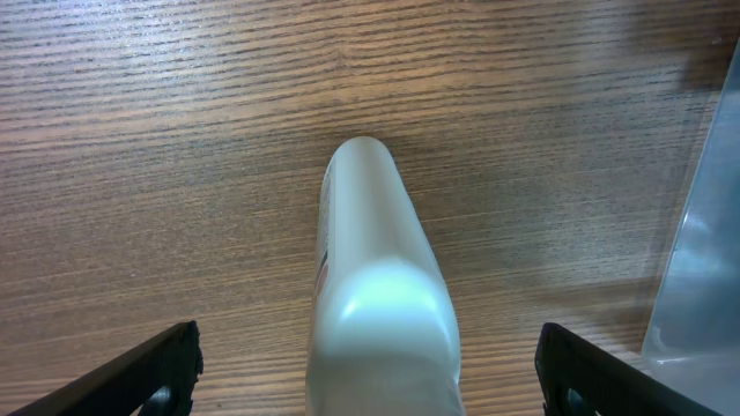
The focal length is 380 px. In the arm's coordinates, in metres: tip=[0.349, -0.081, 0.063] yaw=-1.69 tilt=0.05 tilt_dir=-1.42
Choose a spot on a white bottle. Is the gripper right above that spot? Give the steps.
White bottle: pixel (384, 348)
Going straight down, the gripper lands at: (361, 211)
Error right in the picture ≈ 0.002 m
Error up in the picture ≈ 0.018 m, after correcting for the viewing angle (in raw pixels, the point is below the landing spot)
Picture right, in the arm's axes = (cos(yaw), sin(yaw)) = (cos(-1.69), sin(-1.69)) = (-0.119, -0.993)
Picture up, in the arm's axes = (-sin(yaw), cos(yaw)) = (0.993, -0.119)
Move = error right × picture right + error up × picture up = 0.002 × (-0.119, -0.993) + 0.018 × (0.993, -0.119) = (0.018, -0.004) m
New position = tip + move = (0.349, -0.081) + (0.018, -0.004) = (0.367, -0.085) m
Distance to move = √(0.018² + (-0.004)²) = 0.018 m
Lined up (within 0.02 m)? 0.018 < 0.02, so yes
